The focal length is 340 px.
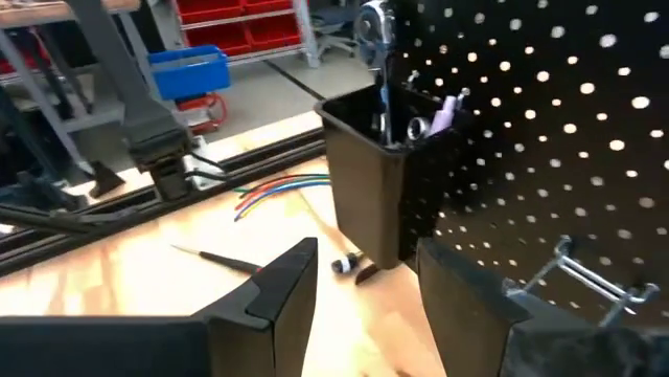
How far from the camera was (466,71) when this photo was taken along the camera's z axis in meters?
0.245

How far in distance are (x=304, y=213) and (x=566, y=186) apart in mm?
387

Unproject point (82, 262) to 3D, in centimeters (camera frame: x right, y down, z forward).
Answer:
(-37.4, 10.6, 49.2)

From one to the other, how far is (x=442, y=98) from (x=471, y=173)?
2.60 inches

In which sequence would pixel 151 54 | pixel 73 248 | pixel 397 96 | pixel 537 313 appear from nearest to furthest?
pixel 537 313
pixel 397 96
pixel 73 248
pixel 151 54

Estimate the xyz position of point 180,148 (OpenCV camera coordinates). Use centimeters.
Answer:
(-24.2, -6.5, 52.2)

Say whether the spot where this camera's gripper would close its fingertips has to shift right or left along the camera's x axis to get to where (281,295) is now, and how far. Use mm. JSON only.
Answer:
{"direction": "left", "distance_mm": 21}

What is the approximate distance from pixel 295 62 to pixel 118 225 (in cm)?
347.6

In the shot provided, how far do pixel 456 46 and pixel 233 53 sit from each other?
3.333 meters

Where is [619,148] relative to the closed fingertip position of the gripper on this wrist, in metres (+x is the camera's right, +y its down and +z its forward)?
(0.148, -0.042, 0.077)

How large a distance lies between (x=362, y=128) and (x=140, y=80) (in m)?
0.367

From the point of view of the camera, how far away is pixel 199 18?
9.681ft

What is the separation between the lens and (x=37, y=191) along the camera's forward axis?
55.7 centimetres

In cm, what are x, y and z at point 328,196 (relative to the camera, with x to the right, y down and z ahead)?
(-1.2, 1.0, 57.7)

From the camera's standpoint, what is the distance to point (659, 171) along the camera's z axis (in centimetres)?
17.6

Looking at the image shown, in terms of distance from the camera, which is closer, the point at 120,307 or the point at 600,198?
the point at 600,198

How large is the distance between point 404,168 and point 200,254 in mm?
373

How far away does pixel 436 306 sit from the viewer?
88 millimetres

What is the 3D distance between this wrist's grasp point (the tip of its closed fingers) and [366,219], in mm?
172

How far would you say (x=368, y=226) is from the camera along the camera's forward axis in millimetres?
283

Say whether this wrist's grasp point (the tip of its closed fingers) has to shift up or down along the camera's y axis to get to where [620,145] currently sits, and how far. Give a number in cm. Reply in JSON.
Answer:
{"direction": "up", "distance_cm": 4.4}

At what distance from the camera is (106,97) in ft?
7.688

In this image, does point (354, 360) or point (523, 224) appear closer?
point (523, 224)

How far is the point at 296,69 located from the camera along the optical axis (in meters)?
3.516

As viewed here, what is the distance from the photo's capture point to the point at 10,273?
0.482m

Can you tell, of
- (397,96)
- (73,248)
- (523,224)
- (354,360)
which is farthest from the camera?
(73,248)
